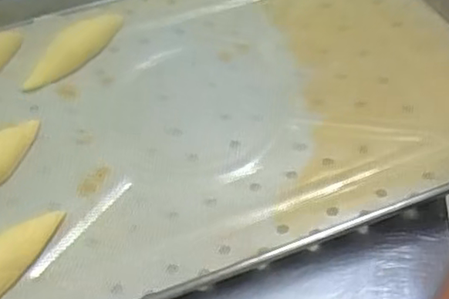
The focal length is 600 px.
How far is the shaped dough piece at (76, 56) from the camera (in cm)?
64.0
